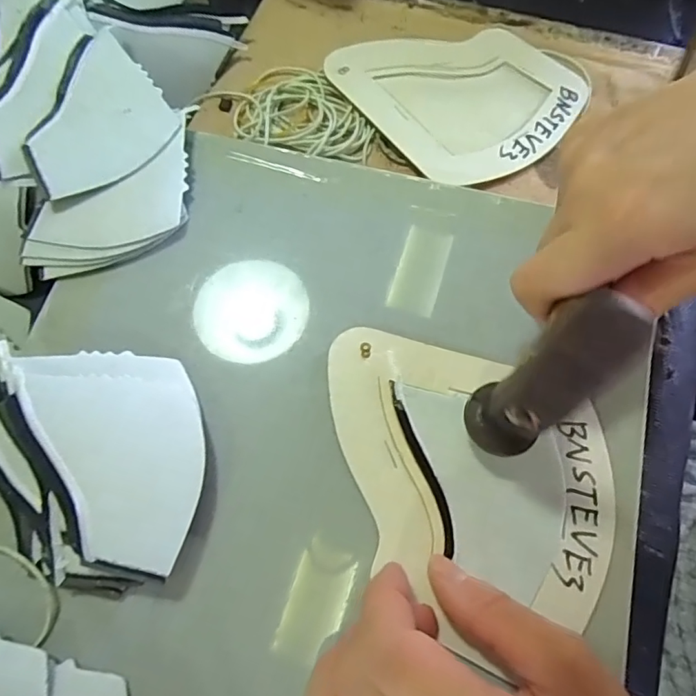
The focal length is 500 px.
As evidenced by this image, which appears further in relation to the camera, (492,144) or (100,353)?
(492,144)

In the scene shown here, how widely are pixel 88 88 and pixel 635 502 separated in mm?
332

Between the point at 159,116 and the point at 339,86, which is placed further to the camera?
the point at 339,86

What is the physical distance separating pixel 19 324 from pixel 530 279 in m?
0.274

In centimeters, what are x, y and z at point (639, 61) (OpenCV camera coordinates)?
(18.4, -18.1, 31.9)

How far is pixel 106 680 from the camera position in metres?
0.195

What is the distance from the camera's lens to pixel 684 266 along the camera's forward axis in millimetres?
176

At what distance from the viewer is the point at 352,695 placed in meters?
0.158

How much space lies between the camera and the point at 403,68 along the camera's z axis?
312 millimetres

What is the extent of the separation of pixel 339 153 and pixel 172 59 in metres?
0.117

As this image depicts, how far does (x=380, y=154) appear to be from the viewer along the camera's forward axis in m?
0.300

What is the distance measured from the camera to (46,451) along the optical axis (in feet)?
0.665

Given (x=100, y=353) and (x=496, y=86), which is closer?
(x=100, y=353)

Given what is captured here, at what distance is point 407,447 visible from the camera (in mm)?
221

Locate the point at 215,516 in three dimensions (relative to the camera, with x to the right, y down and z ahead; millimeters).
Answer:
(-57, 72, 216)

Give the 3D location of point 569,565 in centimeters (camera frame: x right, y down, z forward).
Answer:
(8.9, 8.8, 20.3)

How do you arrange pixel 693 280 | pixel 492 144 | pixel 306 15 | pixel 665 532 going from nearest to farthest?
1. pixel 693 280
2. pixel 665 532
3. pixel 492 144
4. pixel 306 15

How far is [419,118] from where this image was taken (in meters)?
0.302

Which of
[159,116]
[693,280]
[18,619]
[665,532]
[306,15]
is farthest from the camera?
[306,15]

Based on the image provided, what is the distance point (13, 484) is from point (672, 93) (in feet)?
0.979

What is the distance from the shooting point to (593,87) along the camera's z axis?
1.023 feet

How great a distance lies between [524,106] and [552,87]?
22 millimetres

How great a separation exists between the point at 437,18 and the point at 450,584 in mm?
341
